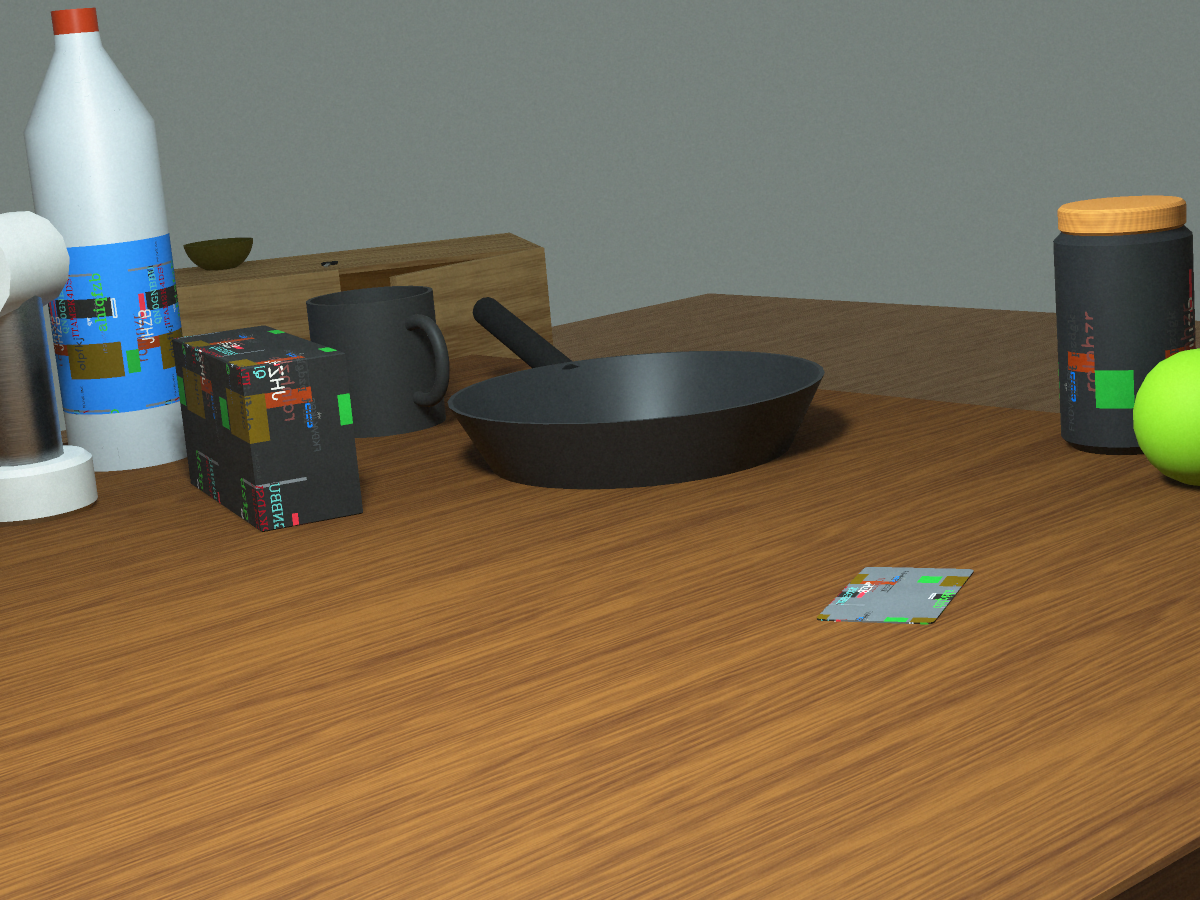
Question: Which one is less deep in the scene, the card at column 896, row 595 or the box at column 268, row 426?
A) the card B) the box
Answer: A

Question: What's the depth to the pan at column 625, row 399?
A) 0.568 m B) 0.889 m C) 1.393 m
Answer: C

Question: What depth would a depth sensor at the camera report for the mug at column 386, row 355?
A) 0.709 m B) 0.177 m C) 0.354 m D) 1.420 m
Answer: D

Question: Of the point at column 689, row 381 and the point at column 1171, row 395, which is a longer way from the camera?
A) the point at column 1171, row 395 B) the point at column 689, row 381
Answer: B

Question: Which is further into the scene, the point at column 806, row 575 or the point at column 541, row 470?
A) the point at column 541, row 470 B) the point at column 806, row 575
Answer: A

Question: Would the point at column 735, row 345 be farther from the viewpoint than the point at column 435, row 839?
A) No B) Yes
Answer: B

